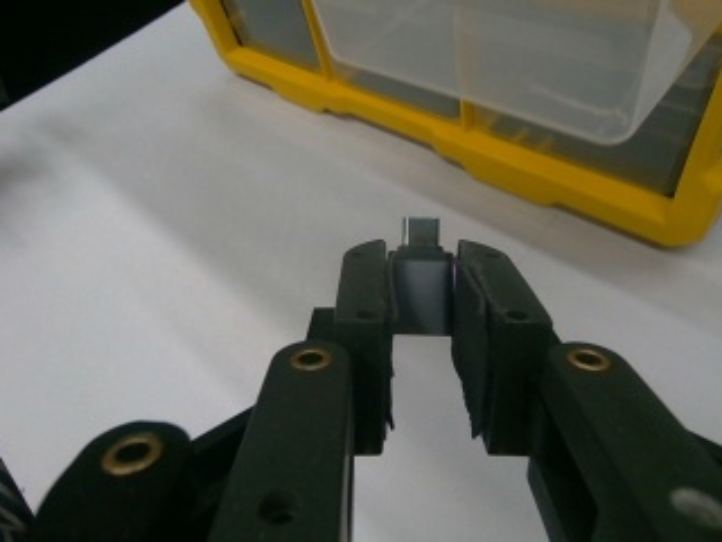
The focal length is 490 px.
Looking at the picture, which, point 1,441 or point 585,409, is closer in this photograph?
point 585,409

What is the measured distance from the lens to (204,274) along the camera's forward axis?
30.0 centimetres

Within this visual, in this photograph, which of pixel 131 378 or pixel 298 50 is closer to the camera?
pixel 131 378

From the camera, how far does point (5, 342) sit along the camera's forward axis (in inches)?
11.96

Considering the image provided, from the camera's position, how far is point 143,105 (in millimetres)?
444

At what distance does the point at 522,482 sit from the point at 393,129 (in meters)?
0.240

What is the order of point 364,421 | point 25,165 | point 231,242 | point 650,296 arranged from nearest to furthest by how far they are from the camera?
point 364,421
point 650,296
point 231,242
point 25,165

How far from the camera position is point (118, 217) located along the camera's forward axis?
1.157 feet

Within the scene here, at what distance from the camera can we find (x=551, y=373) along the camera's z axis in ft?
0.228

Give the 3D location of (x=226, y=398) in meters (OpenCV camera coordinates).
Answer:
(-0.066, 0.063, 0.246)

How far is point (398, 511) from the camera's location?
196mm

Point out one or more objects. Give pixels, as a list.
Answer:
- small grey adapter [423, 290]

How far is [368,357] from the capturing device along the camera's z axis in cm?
7.7

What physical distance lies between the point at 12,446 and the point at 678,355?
0.323 metres

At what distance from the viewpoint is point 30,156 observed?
43.2 cm

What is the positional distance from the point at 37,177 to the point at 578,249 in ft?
1.360

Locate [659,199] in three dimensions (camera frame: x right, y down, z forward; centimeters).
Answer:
(14.1, -3.4, 22.4)

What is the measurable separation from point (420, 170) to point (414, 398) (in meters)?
0.152
